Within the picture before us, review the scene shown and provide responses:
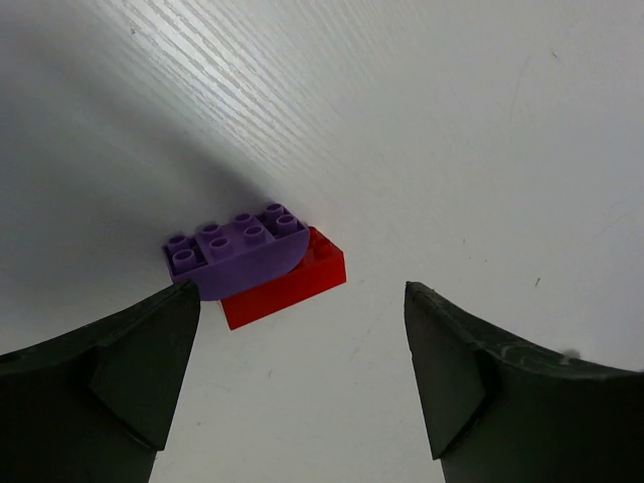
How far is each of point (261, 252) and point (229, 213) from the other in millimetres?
33

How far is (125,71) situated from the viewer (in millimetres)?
150

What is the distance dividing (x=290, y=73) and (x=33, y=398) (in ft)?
0.521

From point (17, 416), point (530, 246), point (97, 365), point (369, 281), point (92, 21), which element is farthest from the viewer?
point (530, 246)

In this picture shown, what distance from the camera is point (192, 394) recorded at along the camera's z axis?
0.234 metres

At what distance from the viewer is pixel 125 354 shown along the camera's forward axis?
93 mm

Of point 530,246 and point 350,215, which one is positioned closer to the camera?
point 350,215

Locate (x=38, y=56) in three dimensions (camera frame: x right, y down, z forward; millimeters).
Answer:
(-97, -66, 137)

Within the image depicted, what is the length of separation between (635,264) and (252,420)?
0.457 metres

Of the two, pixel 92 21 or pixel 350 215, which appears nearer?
pixel 92 21

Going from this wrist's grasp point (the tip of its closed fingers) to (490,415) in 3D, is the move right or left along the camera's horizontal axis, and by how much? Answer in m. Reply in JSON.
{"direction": "right", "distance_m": 0.040}

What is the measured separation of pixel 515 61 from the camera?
23.7 centimetres

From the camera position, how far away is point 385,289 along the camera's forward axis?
27.1 centimetres

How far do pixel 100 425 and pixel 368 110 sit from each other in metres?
0.180

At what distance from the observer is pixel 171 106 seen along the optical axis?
16.3 cm

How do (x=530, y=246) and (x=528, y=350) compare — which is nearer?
(x=528, y=350)

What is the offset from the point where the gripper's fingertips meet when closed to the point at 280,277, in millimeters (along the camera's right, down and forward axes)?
(-11, -2, 36)

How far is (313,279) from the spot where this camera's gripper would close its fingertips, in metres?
0.047

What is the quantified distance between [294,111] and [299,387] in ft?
0.606

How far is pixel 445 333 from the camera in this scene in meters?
0.101

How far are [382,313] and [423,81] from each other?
154 mm

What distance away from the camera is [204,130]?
0.567 ft

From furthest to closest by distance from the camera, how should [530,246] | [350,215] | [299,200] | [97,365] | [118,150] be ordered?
[530,246] > [350,215] > [299,200] > [118,150] > [97,365]

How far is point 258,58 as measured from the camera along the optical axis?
17.0 centimetres

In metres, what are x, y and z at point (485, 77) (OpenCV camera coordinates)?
(0.101, -0.099, 0.232)

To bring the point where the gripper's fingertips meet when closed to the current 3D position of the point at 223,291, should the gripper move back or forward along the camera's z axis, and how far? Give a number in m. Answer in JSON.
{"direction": "forward", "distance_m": 0.025}

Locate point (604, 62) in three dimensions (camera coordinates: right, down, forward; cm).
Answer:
(20.2, -12.7, 27.3)
